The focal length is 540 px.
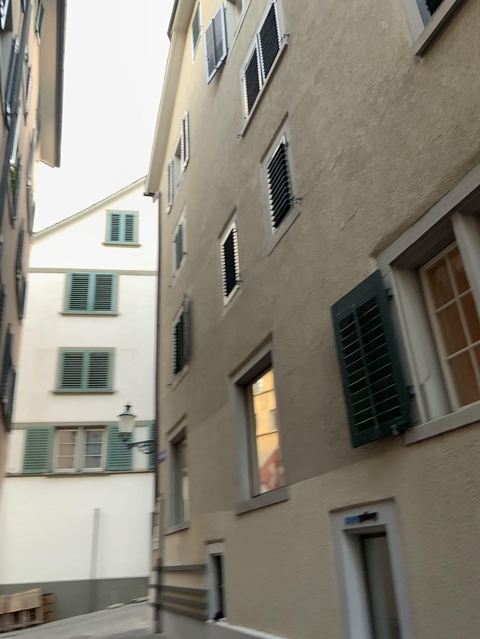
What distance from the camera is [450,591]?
11.6ft

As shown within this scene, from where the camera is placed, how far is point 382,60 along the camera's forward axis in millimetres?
4668

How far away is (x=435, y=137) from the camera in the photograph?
162 inches

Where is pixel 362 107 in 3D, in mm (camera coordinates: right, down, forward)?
(1111, -1926, 4906)

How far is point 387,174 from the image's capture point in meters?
4.62

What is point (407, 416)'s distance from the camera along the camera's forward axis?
162 inches

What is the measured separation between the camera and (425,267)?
472 cm

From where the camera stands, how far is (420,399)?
163 inches

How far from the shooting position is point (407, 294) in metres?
4.50

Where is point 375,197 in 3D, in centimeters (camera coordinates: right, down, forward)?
(119, -107, 476)

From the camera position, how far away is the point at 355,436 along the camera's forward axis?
15.3 feet

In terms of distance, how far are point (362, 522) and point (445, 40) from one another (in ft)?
12.9

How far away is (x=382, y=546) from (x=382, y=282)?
2163 mm

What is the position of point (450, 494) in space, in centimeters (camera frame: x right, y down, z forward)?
(141, 119, 362)
